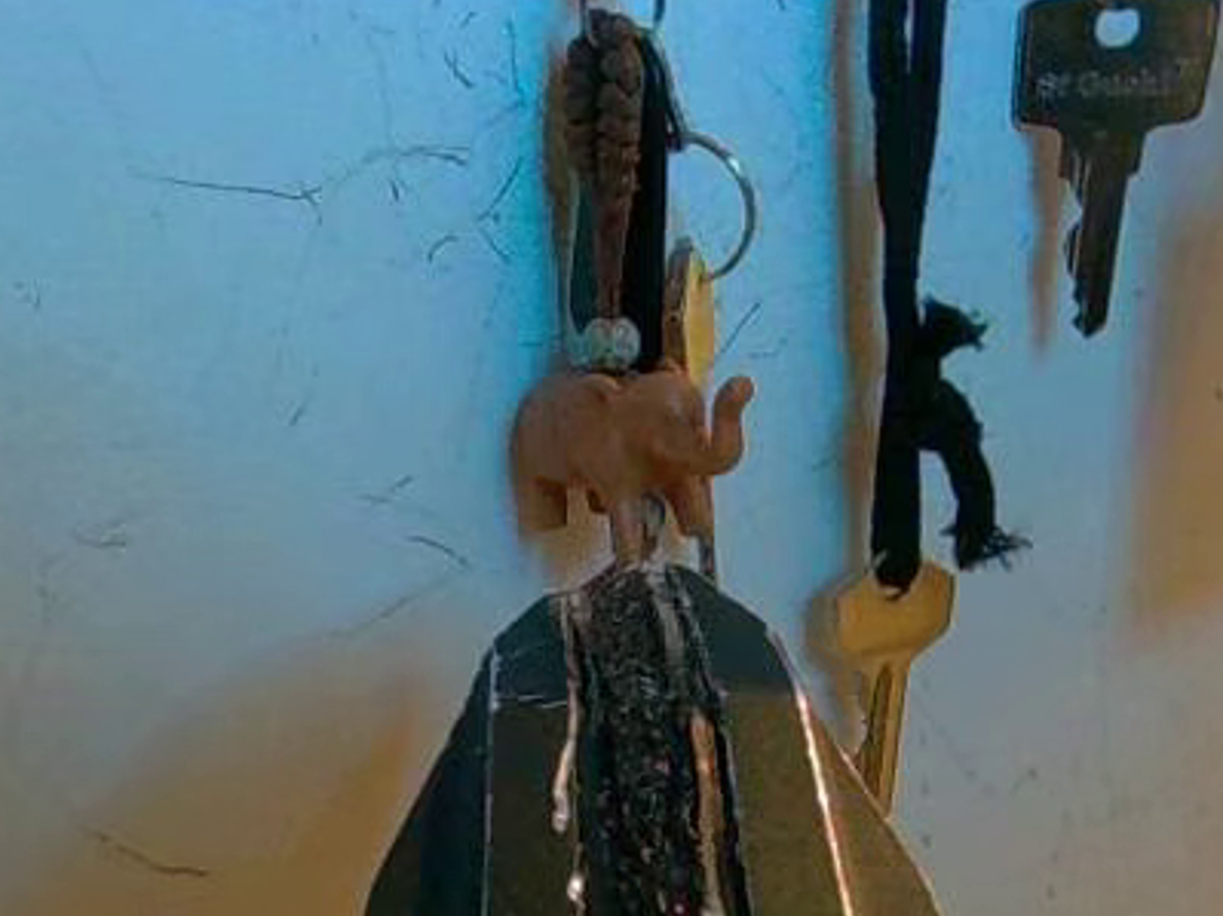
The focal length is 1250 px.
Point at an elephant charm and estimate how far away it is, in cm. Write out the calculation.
Pixel: (629, 436)
Endpoints: (512, 437), (713, 477)
Size in the image = √((713 - 512)² + (477 - 437)²) = 205 px
Actual size ≈ 2.3 cm
Distance = focal length × actual size / size in the image = 1250 × 2.3 / 205 = 14.0 cm
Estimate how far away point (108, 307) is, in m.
0.117
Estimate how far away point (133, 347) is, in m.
0.120
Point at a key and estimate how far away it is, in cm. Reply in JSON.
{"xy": [1104, 93], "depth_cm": 17.4}
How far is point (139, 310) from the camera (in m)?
0.119
